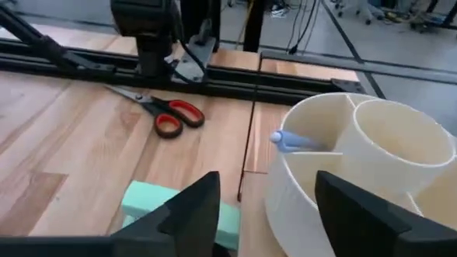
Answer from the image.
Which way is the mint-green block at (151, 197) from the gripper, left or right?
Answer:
left
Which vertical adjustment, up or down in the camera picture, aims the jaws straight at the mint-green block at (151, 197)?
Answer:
Move down in the image.
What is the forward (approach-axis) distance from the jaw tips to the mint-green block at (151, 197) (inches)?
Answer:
The mint-green block at (151, 197): 3.9 in.
